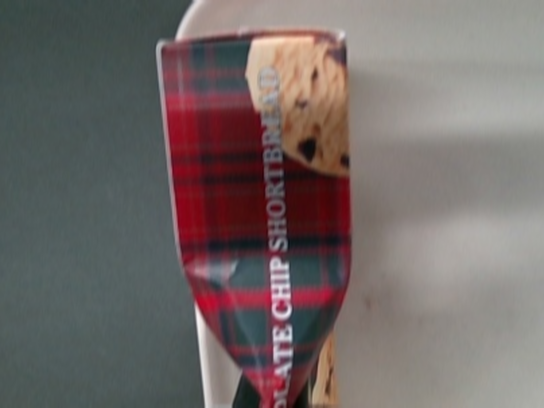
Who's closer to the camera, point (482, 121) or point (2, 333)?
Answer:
Point (482, 121).
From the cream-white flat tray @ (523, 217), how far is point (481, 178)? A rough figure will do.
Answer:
Roughly 24 millimetres.
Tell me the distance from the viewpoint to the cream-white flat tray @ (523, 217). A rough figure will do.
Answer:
Roughly 204 millimetres.
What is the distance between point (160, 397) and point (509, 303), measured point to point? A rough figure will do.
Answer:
Roughly 155 millimetres.
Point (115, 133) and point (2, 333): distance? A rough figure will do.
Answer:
Roughly 103 millimetres.
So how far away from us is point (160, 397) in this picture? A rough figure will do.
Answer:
Roughly 233 millimetres.
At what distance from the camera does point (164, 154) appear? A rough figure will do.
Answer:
Roughly 219 millimetres.
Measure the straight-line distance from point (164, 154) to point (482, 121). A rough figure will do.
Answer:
Roughly 129 millimetres.
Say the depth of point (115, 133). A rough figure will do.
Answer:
Roughly 220 millimetres.
